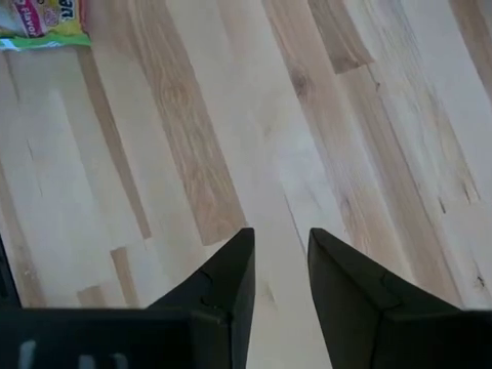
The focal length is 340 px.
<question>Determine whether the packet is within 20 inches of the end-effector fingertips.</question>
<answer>yes</answer>
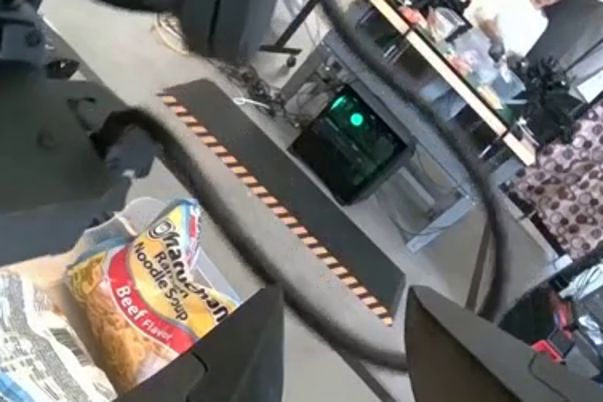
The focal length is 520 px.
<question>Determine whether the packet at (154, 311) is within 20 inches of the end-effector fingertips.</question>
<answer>yes</answer>
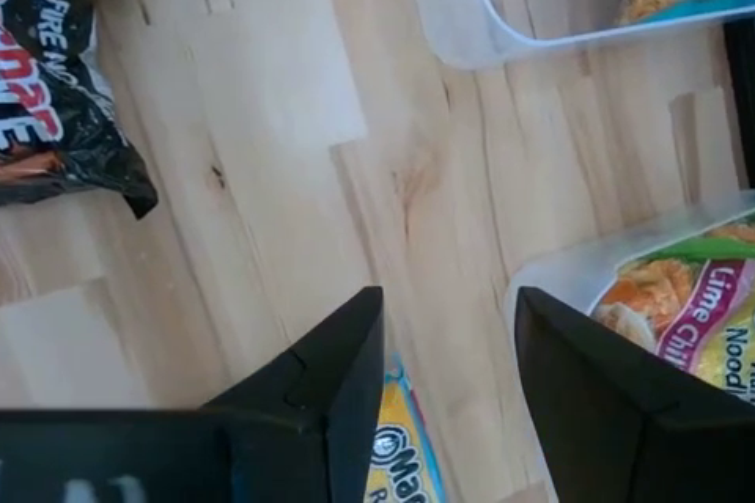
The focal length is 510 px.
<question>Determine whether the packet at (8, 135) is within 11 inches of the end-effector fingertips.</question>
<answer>yes</answer>
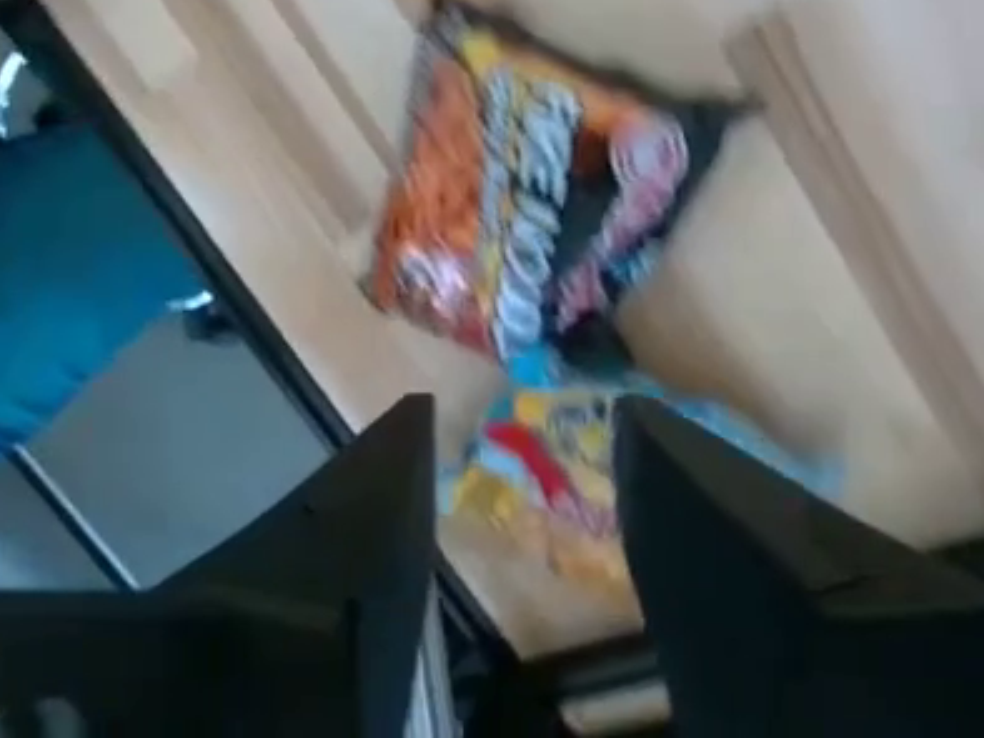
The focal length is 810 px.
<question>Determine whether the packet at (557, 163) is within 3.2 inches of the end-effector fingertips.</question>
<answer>no</answer>
